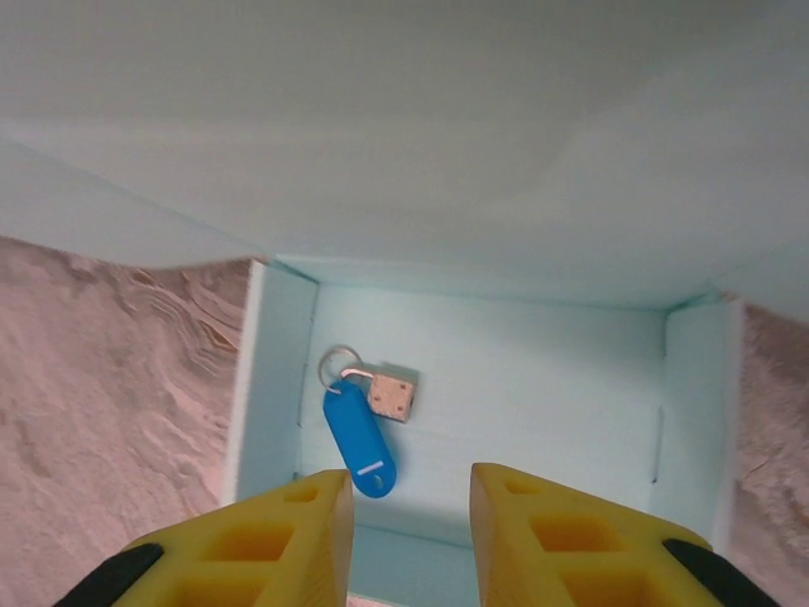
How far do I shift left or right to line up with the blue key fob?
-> 0.7 inches left
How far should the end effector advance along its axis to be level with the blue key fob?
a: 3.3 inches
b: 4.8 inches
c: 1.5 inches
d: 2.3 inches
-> a
